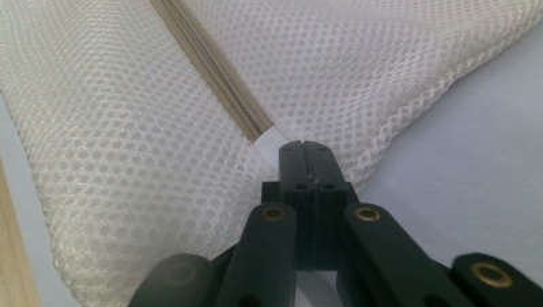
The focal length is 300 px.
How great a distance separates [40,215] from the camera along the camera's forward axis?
0.13m

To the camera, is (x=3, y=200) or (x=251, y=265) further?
(x=3, y=200)

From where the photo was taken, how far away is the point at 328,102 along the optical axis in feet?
0.36

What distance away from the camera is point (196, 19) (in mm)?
151

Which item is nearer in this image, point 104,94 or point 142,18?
point 104,94

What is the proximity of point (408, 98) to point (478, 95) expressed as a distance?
5.2 cm

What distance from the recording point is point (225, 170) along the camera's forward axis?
0.09 meters

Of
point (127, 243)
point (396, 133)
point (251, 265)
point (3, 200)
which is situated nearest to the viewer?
point (251, 265)

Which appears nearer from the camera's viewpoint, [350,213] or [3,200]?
[350,213]

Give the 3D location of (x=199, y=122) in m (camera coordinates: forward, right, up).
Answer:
(0.100, -0.024, 0.010)

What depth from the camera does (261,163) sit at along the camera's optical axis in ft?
0.32

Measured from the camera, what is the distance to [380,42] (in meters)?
0.12

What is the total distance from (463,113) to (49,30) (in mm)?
199

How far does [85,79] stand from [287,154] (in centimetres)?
7.7

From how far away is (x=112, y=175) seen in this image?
0.08 meters

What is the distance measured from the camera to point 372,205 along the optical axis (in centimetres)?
7.0

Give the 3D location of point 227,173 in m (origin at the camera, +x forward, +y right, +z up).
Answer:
(0.094, -0.014, -0.006)

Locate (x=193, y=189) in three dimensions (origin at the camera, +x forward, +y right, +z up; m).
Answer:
(0.088, -0.023, -0.011)

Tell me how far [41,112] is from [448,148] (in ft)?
0.50

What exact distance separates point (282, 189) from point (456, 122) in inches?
3.80

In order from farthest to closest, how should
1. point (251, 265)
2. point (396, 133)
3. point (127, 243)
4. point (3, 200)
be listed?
point (3, 200)
point (396, 133)
point (127, 243)
point (251, 265)

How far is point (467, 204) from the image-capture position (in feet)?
0.35

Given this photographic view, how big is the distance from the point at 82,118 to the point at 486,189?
145 millimetres
